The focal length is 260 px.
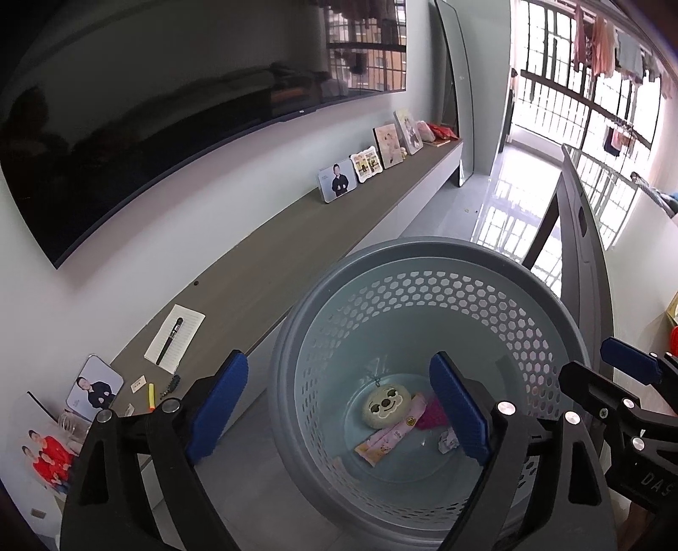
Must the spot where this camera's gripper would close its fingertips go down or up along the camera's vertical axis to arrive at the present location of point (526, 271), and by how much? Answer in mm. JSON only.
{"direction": "up", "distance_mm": 47}

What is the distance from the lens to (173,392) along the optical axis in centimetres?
46.7

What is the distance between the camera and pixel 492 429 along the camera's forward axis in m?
0.063

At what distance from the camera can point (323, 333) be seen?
0.229 meters

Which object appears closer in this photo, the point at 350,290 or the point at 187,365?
the point at 350,290

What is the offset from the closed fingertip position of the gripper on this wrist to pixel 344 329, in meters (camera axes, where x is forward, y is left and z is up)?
(0.130, -0.006, -0.011)

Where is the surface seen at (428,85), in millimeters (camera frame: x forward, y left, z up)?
(1291, -597, 1318)

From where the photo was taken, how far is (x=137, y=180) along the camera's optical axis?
377mm

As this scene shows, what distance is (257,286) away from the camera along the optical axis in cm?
65.7

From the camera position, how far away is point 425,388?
377 millimetres

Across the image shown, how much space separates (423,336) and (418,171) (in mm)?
974

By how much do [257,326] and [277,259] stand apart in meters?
0.217

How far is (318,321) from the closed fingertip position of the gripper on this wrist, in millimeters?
86

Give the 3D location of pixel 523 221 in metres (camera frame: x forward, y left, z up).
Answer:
(1.481, -1.318, 0.441)

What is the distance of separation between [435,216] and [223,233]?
1.235 meters

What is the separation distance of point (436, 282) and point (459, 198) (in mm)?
1662

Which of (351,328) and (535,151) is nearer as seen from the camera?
(351,328)

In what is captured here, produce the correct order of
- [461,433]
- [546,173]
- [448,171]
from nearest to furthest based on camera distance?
1. [461,433]
2. [448,171]
3. [546,173]

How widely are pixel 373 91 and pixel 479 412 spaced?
1093mm

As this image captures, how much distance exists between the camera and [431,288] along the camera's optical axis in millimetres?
272

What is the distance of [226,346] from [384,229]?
0.631 meters

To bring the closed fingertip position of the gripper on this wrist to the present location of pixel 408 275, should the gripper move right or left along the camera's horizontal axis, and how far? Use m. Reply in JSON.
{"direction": "right", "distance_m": 0.072}

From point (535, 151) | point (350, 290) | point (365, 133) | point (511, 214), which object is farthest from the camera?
point (535, 151)

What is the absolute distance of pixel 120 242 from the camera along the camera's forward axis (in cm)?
45.6

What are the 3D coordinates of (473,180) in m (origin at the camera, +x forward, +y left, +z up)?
(1.824, -1.108, 0.852)

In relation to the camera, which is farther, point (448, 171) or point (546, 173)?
point (546, 173)

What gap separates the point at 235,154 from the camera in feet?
2.046
